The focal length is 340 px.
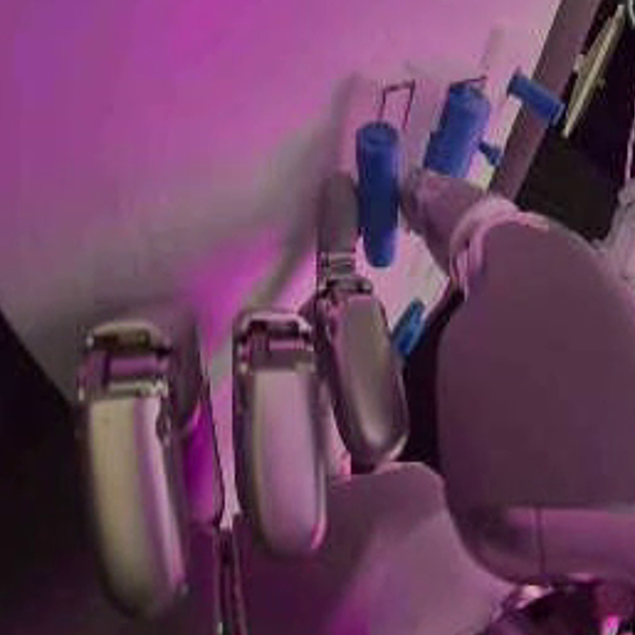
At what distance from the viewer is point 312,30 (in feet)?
0.260

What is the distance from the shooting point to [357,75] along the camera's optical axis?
10.0 cm

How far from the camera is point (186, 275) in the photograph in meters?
0.099

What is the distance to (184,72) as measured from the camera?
65 millimetres

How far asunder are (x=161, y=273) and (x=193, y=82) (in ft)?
0.140

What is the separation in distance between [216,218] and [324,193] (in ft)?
0.141

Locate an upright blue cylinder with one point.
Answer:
(376, 191)

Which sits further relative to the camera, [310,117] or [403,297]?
[403,297]

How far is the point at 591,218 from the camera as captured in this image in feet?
5.202

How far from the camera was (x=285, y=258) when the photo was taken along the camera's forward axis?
130 millimetres

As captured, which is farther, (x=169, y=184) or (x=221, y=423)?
(x=221, y=423)

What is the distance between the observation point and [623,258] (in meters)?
0.244

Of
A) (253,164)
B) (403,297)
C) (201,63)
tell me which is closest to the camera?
(201,63)

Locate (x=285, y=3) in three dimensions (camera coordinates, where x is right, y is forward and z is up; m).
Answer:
(-0.012, 0.070, 0.062)

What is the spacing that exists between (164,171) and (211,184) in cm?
1.5

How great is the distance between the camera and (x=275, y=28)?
72 mm

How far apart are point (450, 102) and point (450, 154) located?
2.1cm

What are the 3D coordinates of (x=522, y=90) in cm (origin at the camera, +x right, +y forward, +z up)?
(13.9, 17.9, 12.9)
